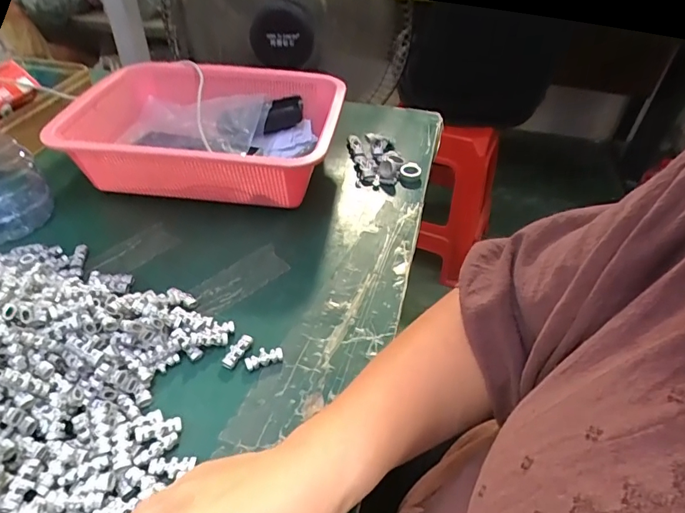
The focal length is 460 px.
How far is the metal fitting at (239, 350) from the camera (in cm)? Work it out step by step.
Opposite edges: (249, 335), (224, 367)
Actual size ≈ 3.3 cm
Apparent size = √((249 − 224)² + (367 − 335)²) = 41 px
Distance from the camera = focal length × actual size / apparent size = 460 × 3.3 / 41 = 37.0 cm
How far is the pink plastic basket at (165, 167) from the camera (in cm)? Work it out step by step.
Opposite edges: (41, 129), (327, 154)
Actual size ≈ 34.4 cm
Apparent size = √((327 − 41)² + (154 − 129)²) = 287 px
Distance from the camera = focal length × actual size / apparent size = 460 × 34.4 / 287 = 55.1 cm
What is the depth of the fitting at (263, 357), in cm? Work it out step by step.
Opposite edges: (244, 363), (282, 351)
Actual size ≈ 3.2 cm
Apparent size = √((282 − 244)² + (363 − 351)²) = 40 px
Distance from the camera = focal length × actual size / apparent size = 460 × 3.2 / 40 = 36.8 cm
